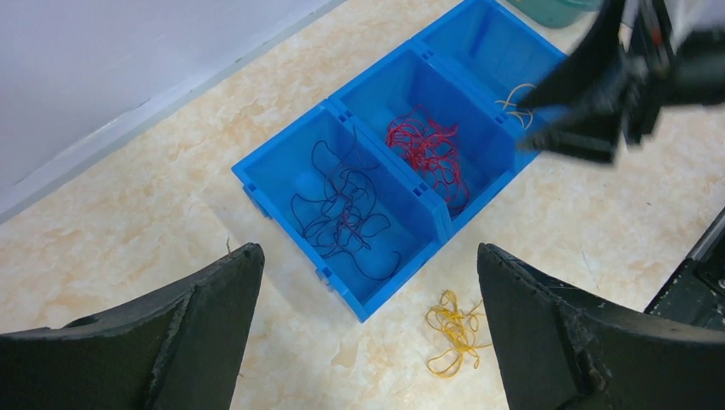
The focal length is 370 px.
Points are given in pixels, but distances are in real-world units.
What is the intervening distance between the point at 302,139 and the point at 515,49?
0.358m

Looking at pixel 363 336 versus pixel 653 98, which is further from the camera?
pixel 363 336

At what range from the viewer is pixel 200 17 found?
544mm

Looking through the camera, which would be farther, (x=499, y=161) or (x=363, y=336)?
(x=499, y=161)

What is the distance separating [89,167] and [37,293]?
18.9cm

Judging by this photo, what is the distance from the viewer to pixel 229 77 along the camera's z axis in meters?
0.617

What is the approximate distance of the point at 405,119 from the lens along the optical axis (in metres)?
0.598

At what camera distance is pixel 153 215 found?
0.532 metres

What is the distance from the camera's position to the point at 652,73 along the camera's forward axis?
0.808 feet

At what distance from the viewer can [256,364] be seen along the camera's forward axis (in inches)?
18.61

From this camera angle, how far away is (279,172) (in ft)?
1.655

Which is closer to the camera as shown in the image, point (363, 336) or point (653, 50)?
point (653, 50)

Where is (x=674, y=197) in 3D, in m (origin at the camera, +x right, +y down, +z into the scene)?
(0.486, -0.012, 0.578)

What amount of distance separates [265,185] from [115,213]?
0.231 metres

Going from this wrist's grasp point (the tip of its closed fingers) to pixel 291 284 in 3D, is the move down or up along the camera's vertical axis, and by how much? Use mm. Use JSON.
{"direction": "down", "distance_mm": 90}

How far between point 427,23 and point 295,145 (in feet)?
1.235

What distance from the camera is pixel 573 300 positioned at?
0.088 metres

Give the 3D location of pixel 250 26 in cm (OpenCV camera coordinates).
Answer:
(-20.0, -30.2, 61.9)

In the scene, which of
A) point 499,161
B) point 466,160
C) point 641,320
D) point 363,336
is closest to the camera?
point 641,320

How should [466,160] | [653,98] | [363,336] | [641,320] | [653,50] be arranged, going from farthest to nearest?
[466,160], [363,336], [653,98], [653,50], [641,320]

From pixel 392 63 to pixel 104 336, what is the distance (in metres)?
0.507

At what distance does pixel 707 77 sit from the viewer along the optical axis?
0.248 metres

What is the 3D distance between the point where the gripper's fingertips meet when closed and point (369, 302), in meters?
0.318

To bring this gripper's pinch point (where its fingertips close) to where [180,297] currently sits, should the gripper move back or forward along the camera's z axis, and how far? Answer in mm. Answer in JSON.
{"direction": "back", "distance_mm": 61}

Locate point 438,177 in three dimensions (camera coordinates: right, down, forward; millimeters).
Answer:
(107, -43, 567)

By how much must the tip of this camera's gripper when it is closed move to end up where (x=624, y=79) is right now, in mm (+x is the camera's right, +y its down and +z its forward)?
(185, -111, 115)

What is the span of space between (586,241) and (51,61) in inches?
29.83
